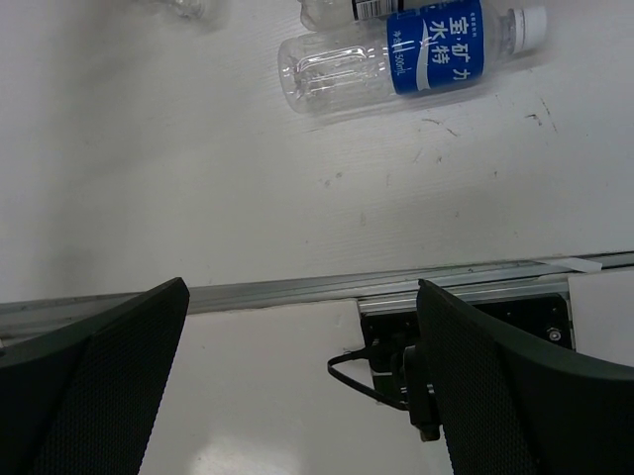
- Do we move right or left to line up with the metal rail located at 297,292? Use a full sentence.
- To line up with the metal rail located at 297,292, the gripper must shift left.
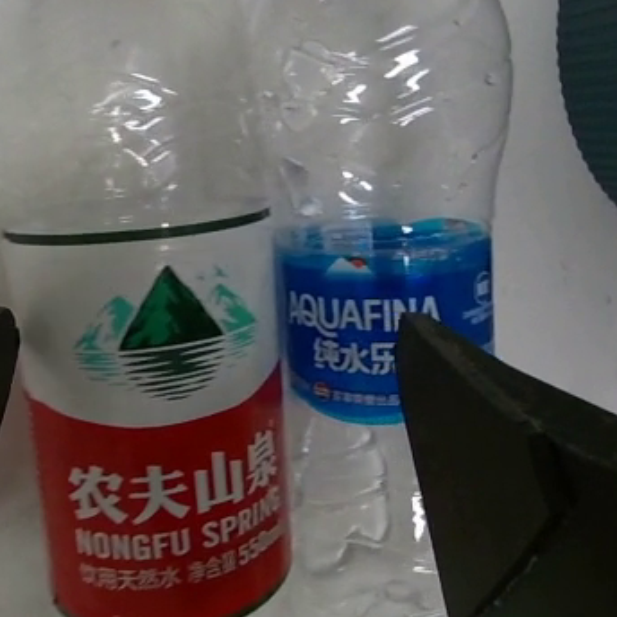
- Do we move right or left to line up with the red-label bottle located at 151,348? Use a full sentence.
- To line up with the red-label bottle located at 151,348, the gripper must shift left.
